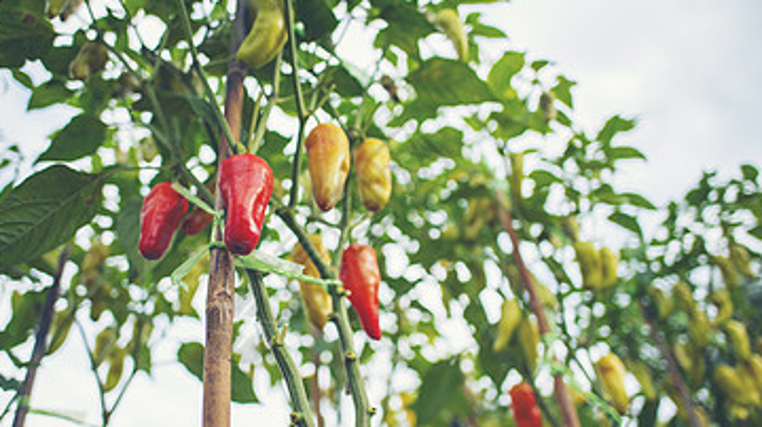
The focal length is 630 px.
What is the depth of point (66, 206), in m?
0.43
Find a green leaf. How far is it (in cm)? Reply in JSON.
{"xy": [37, 218], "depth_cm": 41.9}
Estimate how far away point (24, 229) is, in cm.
41.3
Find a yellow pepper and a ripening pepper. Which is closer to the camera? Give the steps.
Yellow pepper: pixel (314, 290), depth ≈ 42.8 cm
Ripening pepper: pixel (244, 199), depth ≈ 33.7 cm
Comparison: 33.7 < 42.8
Answer: ripening pepper
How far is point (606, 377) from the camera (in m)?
0.62
